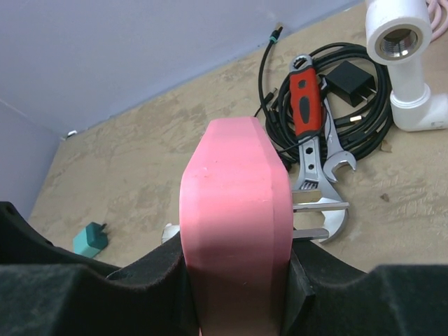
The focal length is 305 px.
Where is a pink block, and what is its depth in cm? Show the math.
Location: (234, 203)
Edge pixels: (180, 226), (293, 226)
Apparent size = 293 - 180 = 113 px
Real size: about 3.0 cm
Depth = focal length * real size / apparent size = 305 * 3.0 / 113 = 8.1 cm
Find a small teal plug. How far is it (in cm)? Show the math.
Location: (90, 240)
Edge pixels: (82, 230), (101, 251)
Apparent size = sqrt((101 - 82)^2 + (251 - 230)^2) = 28 px
Real size: about 4.3 cm
Depth = focal length * real size / apparent size = 305 * 4.3 / 28 = 46.8 cm
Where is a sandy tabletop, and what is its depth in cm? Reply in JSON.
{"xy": [444, 197], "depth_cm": 27.0}
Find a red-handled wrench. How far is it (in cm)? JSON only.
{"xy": [307, 112], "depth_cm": 36.3}
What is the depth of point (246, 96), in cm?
47.2
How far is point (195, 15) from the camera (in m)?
0.514
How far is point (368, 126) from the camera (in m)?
0.329
